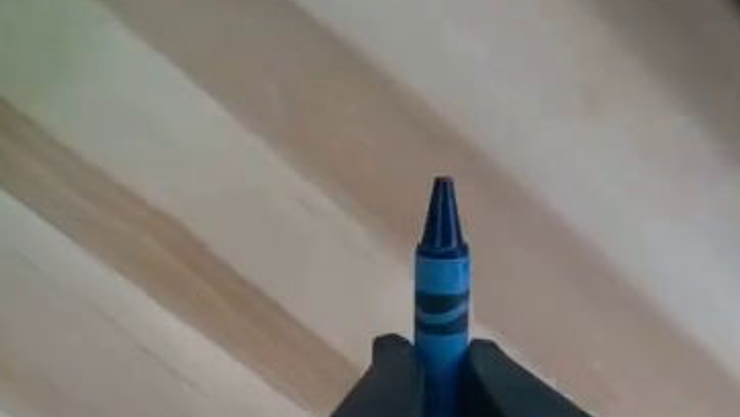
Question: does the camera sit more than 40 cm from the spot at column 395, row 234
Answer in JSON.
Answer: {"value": false}

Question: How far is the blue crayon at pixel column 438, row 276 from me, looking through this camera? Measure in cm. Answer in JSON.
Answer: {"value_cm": 9.6}

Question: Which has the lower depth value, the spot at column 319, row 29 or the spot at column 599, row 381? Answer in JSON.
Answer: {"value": "spot at column 319, row 29"}

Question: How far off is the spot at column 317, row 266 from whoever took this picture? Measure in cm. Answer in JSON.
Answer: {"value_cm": 15.7}

